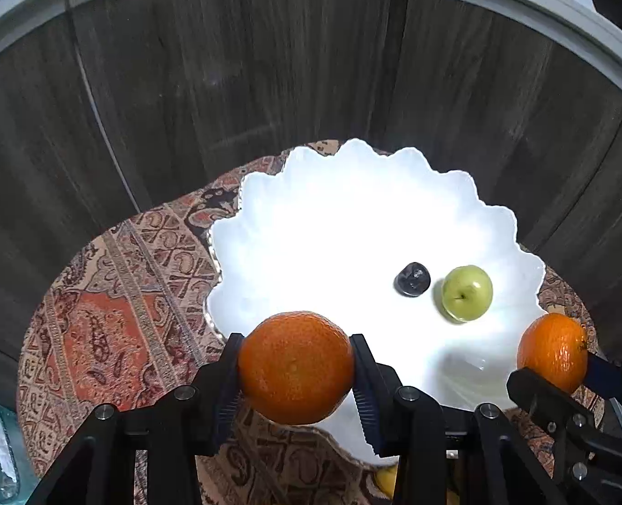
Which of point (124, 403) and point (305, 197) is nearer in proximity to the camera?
point (124, 403)

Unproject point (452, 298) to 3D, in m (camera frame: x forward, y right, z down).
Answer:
(0.209, 0.117, 0.036)

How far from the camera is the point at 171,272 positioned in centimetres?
24.4

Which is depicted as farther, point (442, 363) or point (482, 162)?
point (482, 162)

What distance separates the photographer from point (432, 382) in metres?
0.19

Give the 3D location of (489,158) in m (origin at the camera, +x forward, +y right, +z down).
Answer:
(0.339, 0.267, -0.143)

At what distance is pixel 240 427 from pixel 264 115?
0.38m

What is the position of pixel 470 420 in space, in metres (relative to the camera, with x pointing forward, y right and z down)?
(0.064, 0.050, 0.050)

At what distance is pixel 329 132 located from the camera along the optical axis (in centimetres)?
46.7

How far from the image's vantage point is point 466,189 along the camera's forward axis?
25.8cm

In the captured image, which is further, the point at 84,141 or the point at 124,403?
the point at 84,141

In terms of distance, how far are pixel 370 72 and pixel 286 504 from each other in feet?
1.91

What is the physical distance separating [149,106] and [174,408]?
31.8 cm

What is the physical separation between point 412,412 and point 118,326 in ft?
0.81

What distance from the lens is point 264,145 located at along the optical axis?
1.323ft

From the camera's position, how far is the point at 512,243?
22.4cm

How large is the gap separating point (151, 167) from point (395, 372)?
0.35m

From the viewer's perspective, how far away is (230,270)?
0.614 ft

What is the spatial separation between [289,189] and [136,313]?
0.598 ft

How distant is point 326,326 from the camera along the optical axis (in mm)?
99

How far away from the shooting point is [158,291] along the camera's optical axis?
23.0cm

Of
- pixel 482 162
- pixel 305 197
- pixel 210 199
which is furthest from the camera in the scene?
pixel 482 162

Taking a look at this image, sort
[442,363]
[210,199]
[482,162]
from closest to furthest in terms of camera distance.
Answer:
1. [442,363]
2. [210,199]
3. [482,162]
